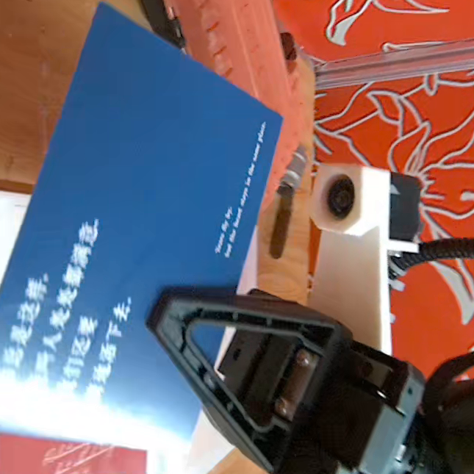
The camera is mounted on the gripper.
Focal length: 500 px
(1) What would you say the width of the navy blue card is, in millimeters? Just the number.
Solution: 95
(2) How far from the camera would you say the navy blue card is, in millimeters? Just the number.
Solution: 200
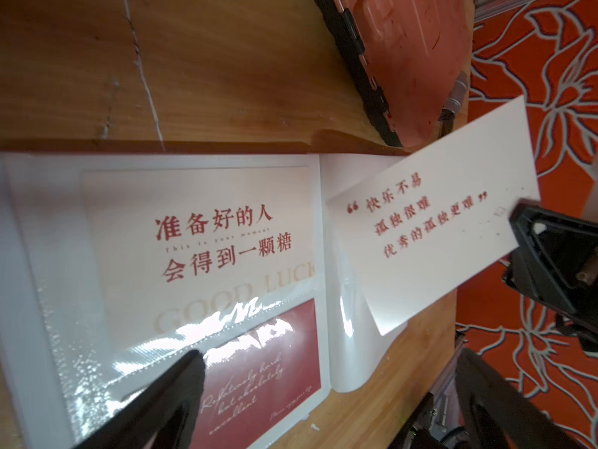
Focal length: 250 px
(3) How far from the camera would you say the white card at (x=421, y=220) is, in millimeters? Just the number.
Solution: 172
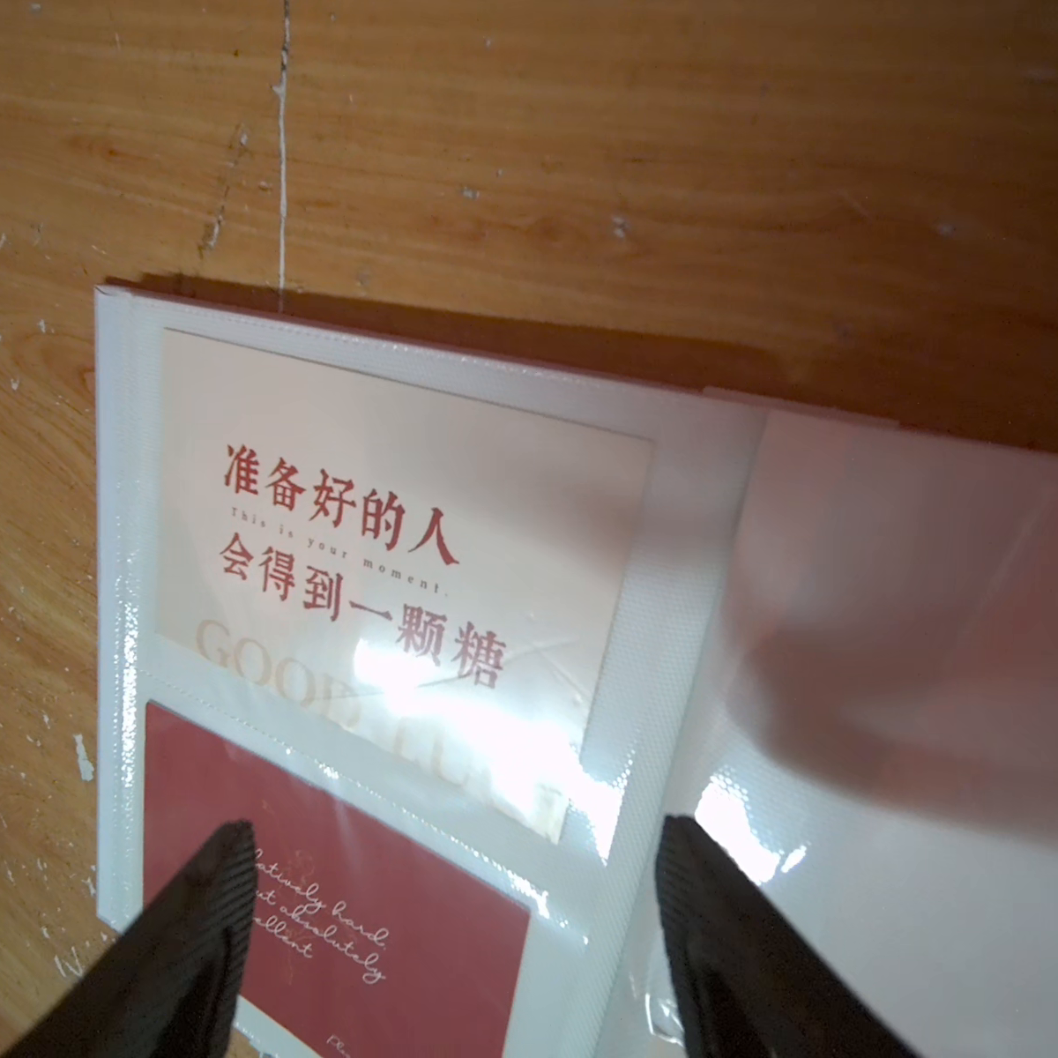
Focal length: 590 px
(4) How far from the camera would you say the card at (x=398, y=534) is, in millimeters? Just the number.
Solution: 154
